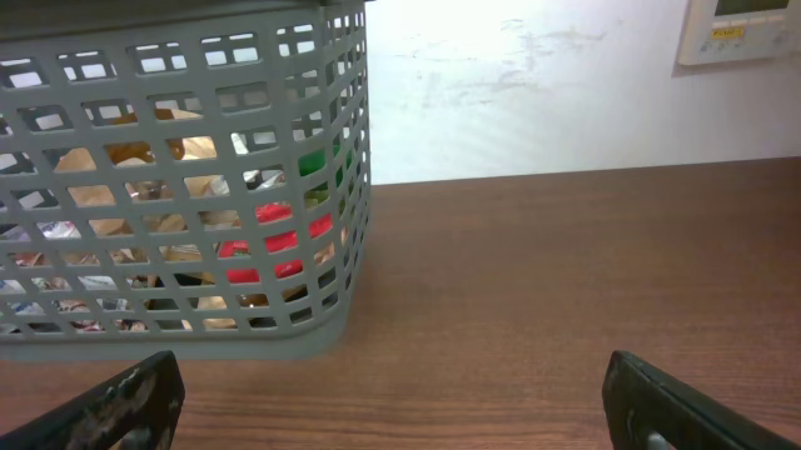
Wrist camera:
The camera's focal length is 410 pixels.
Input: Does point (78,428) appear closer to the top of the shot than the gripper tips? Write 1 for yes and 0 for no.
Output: 0
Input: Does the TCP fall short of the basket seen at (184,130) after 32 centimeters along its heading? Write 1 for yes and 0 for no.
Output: 0
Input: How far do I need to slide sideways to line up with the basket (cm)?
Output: left by 11.3 centimeters
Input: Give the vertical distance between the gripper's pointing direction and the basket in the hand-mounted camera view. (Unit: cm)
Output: up by 2.7 centimeters
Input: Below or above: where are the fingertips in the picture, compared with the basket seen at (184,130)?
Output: below
